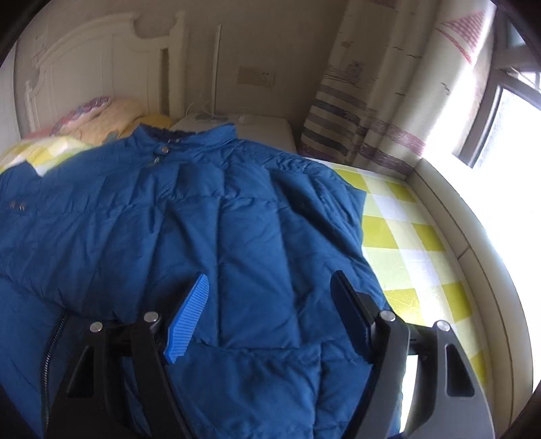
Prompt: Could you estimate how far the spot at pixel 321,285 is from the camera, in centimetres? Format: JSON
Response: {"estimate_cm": 14.2}

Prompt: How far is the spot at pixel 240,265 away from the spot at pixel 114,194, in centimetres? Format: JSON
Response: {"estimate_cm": 15.8}

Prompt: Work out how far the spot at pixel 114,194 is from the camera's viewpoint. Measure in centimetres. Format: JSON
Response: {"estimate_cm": 17.5}

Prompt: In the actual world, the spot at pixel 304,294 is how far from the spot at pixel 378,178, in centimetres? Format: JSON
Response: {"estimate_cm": 30.3}

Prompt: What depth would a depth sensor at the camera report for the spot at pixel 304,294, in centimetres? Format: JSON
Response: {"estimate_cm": 13.7}

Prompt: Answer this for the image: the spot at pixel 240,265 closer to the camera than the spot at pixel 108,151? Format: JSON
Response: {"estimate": true}

